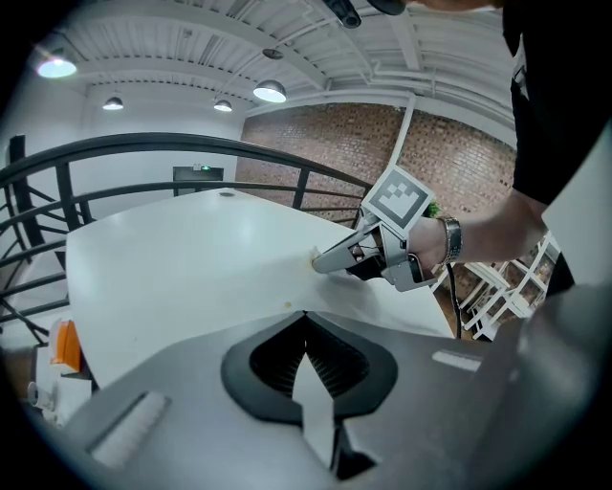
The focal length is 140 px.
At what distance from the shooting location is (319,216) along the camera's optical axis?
9.817 ft

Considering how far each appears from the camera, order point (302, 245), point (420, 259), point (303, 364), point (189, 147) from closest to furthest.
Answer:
point (303, 364), point (420, 259), point (302, 245), point (189, 147)

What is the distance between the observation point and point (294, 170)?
10.837ft

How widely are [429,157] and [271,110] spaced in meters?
4.26

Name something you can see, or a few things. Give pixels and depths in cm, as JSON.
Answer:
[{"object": "tissue", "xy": [315, 258], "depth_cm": 24.0}]

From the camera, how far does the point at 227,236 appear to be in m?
0.27

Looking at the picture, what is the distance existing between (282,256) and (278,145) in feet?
13.55

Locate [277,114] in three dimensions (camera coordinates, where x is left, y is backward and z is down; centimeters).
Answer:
(80.6, -316.3, -356.4)

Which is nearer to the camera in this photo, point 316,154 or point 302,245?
point 302,245

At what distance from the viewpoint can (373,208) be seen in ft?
0.52

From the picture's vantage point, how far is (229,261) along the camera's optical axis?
214 millimetres

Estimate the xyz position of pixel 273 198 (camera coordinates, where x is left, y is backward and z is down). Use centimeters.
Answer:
(95.8, -391.5, -127.0)

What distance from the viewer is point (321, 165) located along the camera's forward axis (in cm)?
109.0

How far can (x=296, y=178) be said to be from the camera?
10.834 feet

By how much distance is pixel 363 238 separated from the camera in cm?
18.2

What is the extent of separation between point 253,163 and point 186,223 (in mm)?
5056

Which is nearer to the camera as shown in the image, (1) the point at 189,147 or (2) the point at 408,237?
(2) the point at 408,237

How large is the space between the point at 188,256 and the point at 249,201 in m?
0.34
